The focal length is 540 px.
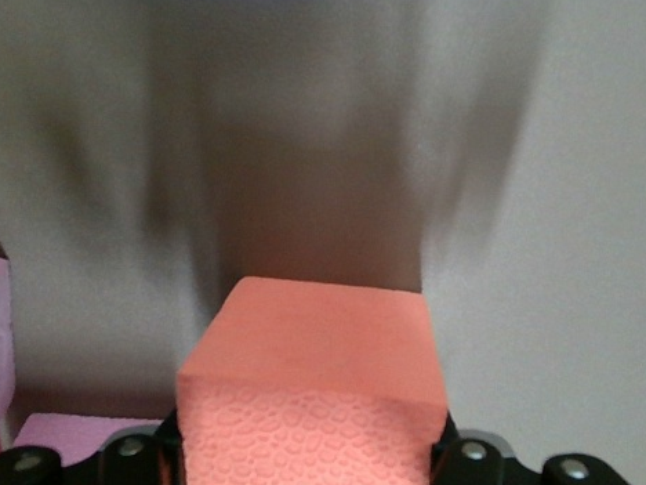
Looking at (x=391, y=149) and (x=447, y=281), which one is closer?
(x=391, y=149)

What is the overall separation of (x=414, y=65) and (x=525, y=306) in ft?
0.294

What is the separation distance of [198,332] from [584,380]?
140mm

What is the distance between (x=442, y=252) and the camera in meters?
0.165

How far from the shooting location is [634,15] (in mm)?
128

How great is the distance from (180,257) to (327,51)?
0.076 metres

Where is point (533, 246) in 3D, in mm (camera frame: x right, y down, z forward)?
(66, 1, 164)

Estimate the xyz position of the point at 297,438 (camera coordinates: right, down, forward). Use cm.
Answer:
(-0.5, 4.3, 12.0)

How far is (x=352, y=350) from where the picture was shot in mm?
134

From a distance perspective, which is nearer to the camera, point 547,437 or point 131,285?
point 131,285

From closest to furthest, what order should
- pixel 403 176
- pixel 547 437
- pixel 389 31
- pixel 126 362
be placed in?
pixel 389 31 → pixel 403 176 → pixel 126 362 → pixel 547 437

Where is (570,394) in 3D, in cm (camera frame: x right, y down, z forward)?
(9.3, 5.7, 19.7)

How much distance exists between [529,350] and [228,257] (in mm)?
108

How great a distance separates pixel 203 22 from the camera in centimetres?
13.0

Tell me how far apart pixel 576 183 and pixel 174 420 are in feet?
0.415

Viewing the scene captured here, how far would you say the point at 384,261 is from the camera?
167 millimetres

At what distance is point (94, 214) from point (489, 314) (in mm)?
127

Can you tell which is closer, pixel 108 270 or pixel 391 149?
pixel 391 149

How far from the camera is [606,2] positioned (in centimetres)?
12.6

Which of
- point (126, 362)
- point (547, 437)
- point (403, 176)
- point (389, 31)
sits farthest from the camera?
point (547, 437)

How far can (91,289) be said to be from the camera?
172 mm

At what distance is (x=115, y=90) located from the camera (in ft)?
0.455

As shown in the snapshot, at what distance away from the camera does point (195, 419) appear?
0.397ft
